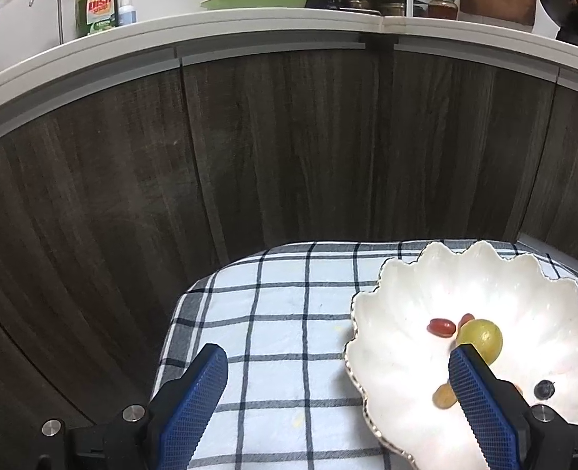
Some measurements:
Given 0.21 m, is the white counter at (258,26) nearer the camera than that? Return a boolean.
false

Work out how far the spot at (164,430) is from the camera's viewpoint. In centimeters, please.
The spot at (164,430) appears at a camera distance of 6.7 cm.

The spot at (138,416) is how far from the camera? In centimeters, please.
The range from the camera to the spot at (138,416) is 7.0 cm.

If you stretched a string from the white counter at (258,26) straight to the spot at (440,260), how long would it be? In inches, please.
As the crow flies, the white counter at (258,26) to the spot at (440,260) is 16.3 in.

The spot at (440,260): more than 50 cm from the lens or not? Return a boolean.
false

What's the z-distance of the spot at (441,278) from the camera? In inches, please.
The spot at (441,278) sits 12.9 in from the camera.

